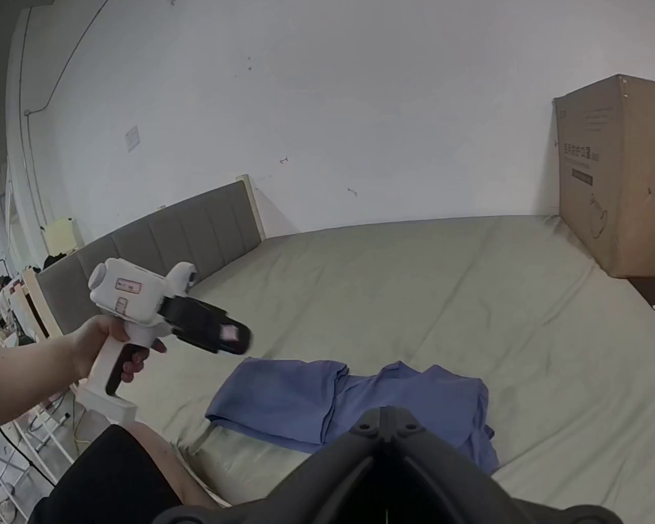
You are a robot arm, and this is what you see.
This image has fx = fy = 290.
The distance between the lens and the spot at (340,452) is 0.074 m.
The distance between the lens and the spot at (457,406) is 0.293 m.
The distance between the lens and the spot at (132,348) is 0.333 m.
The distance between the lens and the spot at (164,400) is 0.530 m.
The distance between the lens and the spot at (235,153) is 1.582 m.
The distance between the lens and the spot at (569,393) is 0.283 m.
